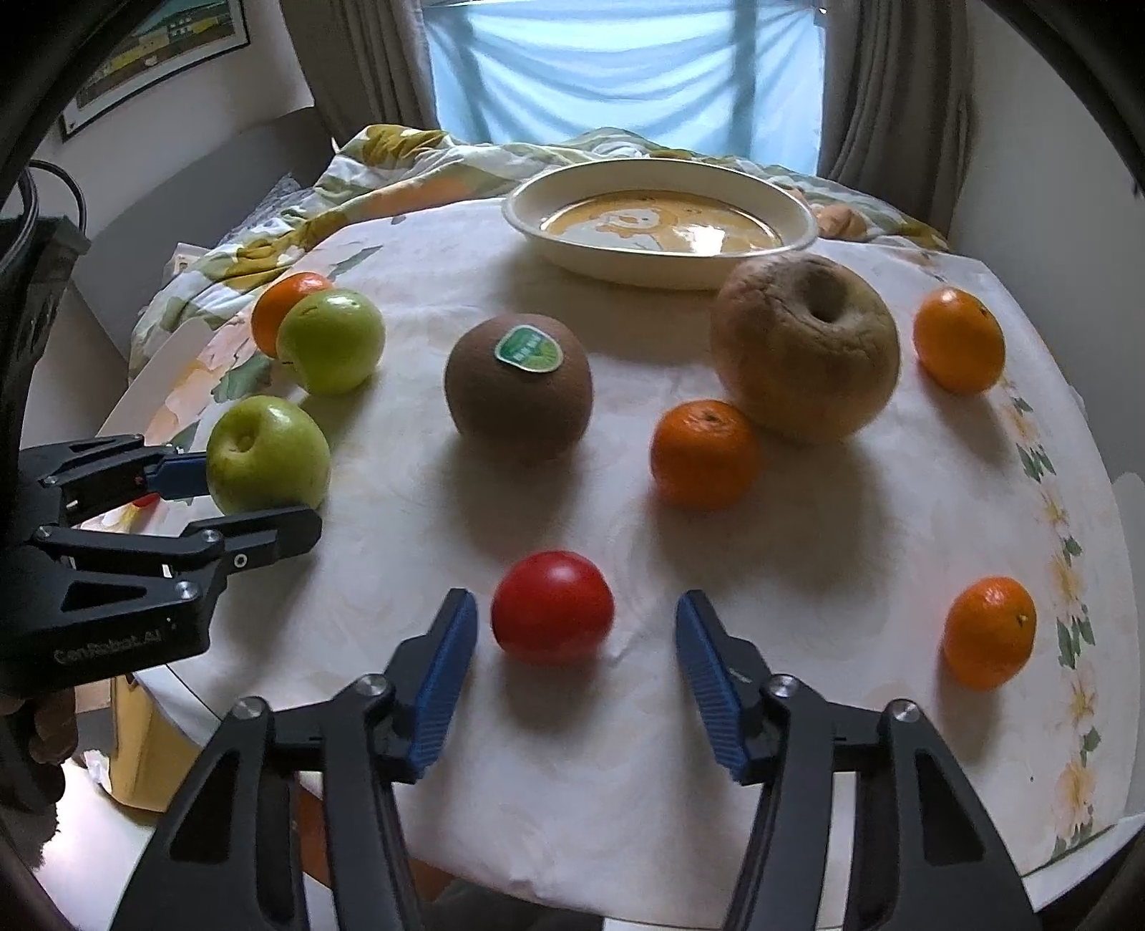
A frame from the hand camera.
**Question:** in this photo, which way does the cream bowl at 558,189 have to slide to end up at the green apple at 268,457: right or left?
a) right b) left
**Answer:** b)

**Question:** In the image, should the red fruit at 554,606 move up or down to reach the cream bowl at 558,189?
a) up b) down
**Answer:** a)

**Question:** I need to know whether the red fruit at 554,606 is narrow enough for fingers that open to 1.6 cm. Is it?
a) Yes b) No
**Answer:** b)

**Question:** Does the green apple at 268,457 need to move down or up in the image so that it reaches the red fruit at 554,606?
a) up b) down
**Answer:** b)

**Question:** I'm trying to figure out the layout here. Is the red fruit at 554,606 on the left or the right of the green apple at 268,457 in the photo?
a) right b) left
**Answer:** a)

**Question:** If the cream bowl at 558,189 were pushed to the green apple at 268,457, would it move closer to the viewer or farther from the viewer?
a) closer b) farther
**Answer:** a)

**Question:** relative to the camera, is the red fruit at 554,606 farther or closer than the cream bowl at 558,189?
a) closer b) farther
**Answer:** a)

